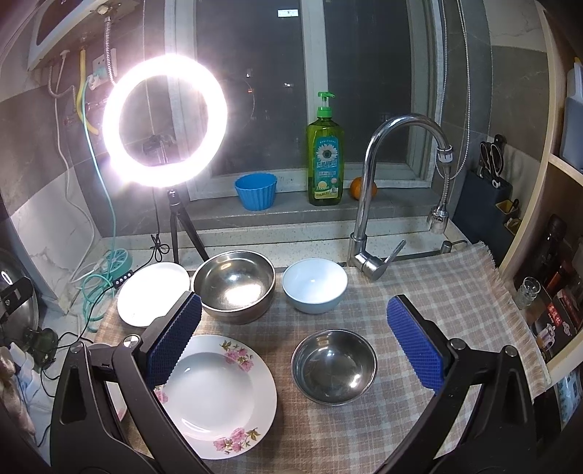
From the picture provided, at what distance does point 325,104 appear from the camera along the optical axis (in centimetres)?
46.2

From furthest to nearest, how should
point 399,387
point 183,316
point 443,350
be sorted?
point 399,387, point 183,316, point 443,350

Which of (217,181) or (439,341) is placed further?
(217,181)

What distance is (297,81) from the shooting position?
50.0 centimetres

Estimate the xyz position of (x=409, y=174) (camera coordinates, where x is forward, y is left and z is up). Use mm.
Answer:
(667, -389, 189)

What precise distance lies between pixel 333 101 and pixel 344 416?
2.235 ft

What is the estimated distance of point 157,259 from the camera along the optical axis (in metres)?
0.56

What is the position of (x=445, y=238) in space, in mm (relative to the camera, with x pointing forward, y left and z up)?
(559, -456, -25)

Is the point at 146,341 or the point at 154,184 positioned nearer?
the point at 146,341

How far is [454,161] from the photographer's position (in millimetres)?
506

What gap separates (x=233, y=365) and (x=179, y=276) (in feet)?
0.78

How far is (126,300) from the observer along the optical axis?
0.37m

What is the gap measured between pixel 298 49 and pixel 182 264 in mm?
646

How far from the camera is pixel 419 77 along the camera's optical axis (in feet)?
1.62

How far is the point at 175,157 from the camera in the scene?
1.255ft

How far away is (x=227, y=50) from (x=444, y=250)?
0.76 metres

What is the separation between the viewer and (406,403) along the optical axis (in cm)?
22.1

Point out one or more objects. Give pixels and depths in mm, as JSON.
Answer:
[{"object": "blue cup", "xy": [255, 190], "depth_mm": 524}, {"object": "small steel bowl", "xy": [333, 366], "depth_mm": 274}, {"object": "plain plate", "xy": [149, 292], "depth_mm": 413}, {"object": "flowered plate", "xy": [219, 394], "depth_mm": 249}, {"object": "faucet", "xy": [363, 209], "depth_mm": 391}, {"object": "large steel bowl", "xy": [235, 283], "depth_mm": 401}]
